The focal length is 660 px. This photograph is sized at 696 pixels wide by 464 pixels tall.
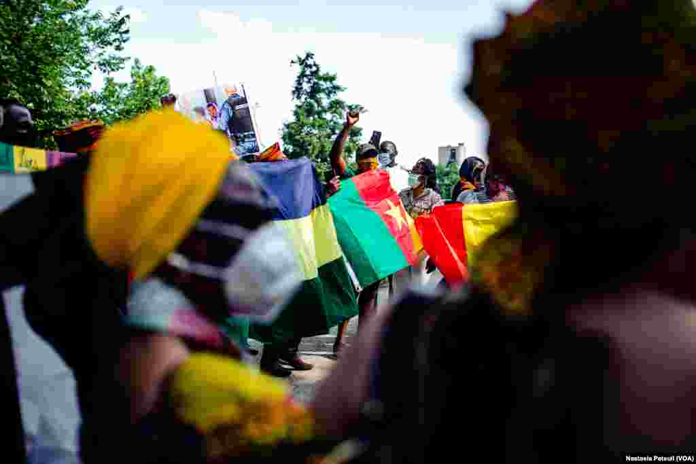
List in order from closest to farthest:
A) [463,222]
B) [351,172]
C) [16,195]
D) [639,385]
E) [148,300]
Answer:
[639,385] < [148,300] < [16,195] < [463,222] < [351,172]

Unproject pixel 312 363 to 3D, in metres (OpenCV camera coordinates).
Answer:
(-0.36, 1.33, 6.71)

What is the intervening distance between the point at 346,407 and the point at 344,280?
16.9 feet

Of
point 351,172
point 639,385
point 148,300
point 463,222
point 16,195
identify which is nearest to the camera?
point 639,385

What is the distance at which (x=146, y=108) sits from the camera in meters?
22.9

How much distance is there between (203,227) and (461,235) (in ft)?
15.6

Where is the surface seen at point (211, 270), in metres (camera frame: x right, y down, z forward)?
(-0.27, 0.08, 1.32)

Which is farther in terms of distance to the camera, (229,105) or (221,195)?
(229,105)

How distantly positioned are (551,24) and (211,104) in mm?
5157

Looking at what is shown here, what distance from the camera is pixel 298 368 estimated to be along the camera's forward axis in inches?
249

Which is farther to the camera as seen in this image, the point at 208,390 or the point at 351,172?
the point at 351,172

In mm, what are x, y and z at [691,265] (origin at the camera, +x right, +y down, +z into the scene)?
(600, 59, 1155)

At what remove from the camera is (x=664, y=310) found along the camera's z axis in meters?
1.11

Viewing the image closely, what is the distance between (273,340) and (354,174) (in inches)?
112

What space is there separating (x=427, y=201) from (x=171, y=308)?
667cm

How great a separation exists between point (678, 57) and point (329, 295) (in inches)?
208

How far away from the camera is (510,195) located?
5914 mm

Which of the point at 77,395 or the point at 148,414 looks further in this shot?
the point at 77,395

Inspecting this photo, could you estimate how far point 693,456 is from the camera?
1.07m

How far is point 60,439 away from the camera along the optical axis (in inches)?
71.0

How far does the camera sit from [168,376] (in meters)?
1.22

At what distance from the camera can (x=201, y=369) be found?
120 cm

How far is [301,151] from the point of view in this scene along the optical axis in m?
33.7
